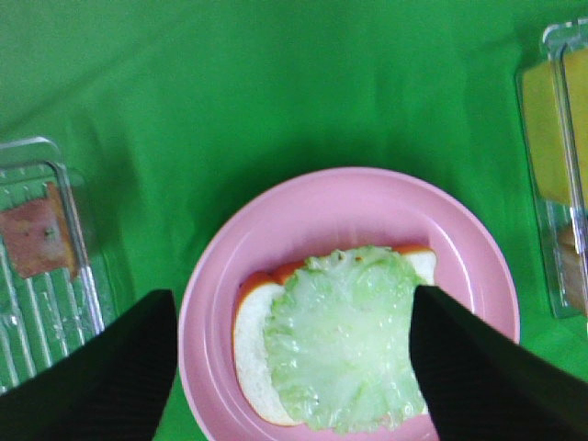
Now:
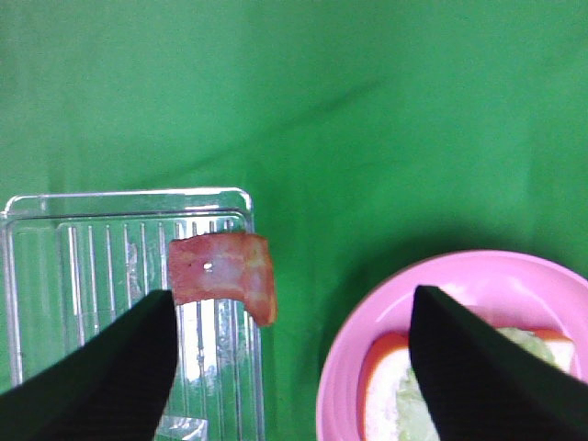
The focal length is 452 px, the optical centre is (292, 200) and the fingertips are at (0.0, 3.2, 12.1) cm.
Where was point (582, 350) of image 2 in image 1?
[444, 260]
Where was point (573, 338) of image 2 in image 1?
[436, 249]
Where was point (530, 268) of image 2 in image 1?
[384, 182]
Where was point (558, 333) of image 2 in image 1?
[422, 245]
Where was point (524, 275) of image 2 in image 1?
[380, 188]
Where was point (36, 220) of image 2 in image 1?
out of view
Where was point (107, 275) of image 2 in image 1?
out of view
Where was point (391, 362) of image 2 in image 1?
[255, 301]
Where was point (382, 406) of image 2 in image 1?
[251, 347]
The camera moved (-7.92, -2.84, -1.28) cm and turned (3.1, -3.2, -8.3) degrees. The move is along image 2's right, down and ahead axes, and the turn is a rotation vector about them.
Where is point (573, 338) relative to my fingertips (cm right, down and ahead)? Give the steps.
Same point in image 1: (436, 249)
Lens distortion: small
Without the rotation = (436, 249) rotated by (-3.1, 3.2, 8.3) degrees = (455, 298)
Parallax in x = 455 − 573 = -118 px
Pixels from centre = 455 − 292 = 163 px
Depth = (focal length × move right − pixels from centre × move ahead) / parallax = (452 × (-7.92) − 163 × (-1.28)) / (-118) = (-3579.84 − (-208.64)) / (-118) = -3371.2 / (-118) = 28.6 cm
Right of the camera ≈ 17.6 cm
Down from the camera ≈ 8.6 cm
From the fingertips = (right, down, depth) − fingertips = (17.6, 8.6, 28.6) − (0.0, 3.2, 12.1) = (17.6, 5.4, 16.5) cm
Is that point where the fingertips would close? no
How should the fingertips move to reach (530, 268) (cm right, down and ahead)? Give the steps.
Same point in image 1: (384, 182)
Lens distortion: small
Without the rotation = (384, 182) rotated by (-3.1, 3.2, 8.3) degrees = (410, 222)
Parallax in x = 410 − 530 = -120 px
Pixels from centre = 410 − 292 = 118 px
Depth = (focal length × move right − pixels from centre × move ahead) / parallax = (452 × (-7.92) − 118 × (-1.28)) / (-120) = (-3579.84 − (-151.04)) / (-120) = -3428.8 / (-120) = 28.6 cm
Right of the camera ≈ 14.9 cm
Down from the camera ≈ 4.3 cm
From the fingertips = (right, down, depth) − fingertips = (14.9, 4.3, 28.6) − (0.0, 3.2, 12.1) = (14.9, 1.1, 16.5) cm
Is that point where the fingertips would close? no
